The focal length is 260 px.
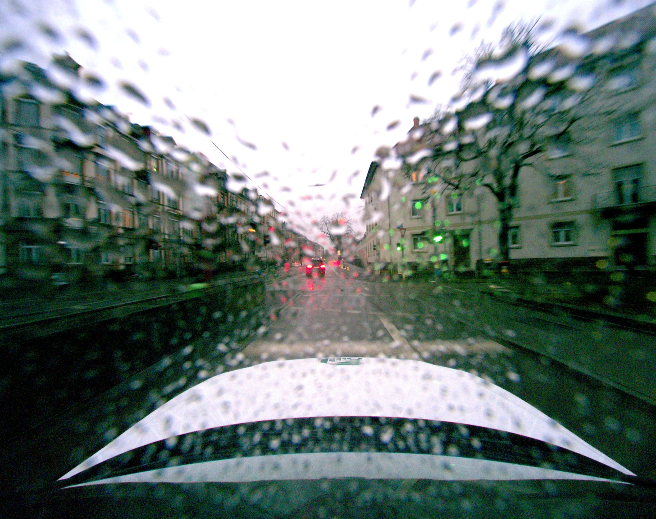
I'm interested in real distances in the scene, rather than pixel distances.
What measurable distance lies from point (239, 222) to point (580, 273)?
56.0 m

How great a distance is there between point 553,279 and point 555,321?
34.5ft

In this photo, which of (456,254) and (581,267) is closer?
(581,267)

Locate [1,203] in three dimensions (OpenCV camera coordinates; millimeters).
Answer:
(-25115, -4281, 20839)

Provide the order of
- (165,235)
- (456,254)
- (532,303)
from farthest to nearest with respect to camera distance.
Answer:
(165,235), (456,254), (532,303)

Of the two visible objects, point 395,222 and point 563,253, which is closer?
point 563,253

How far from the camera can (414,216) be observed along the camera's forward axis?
2265cm

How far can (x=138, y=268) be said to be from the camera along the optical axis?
86.8ft

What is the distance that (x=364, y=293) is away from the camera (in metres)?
12.1

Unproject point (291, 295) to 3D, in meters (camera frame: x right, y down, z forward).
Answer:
(-1.56, 1.54, 11.19)

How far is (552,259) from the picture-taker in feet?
57.0

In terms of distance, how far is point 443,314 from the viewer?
7027mm

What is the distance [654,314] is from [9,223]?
35266 mm

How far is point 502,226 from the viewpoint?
636 inches

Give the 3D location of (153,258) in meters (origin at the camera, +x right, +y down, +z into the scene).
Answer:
(-20.75, -0.07, 31.39)

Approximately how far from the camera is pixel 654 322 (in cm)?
438

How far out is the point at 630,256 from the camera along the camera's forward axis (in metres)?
12.4

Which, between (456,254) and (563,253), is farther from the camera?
(456,254)

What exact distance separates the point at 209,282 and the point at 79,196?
1019 inches

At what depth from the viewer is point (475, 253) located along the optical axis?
66.5 feet

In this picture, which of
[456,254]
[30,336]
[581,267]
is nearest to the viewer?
[30,336]

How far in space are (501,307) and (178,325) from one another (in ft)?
26.9

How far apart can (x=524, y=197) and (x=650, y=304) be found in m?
15.3
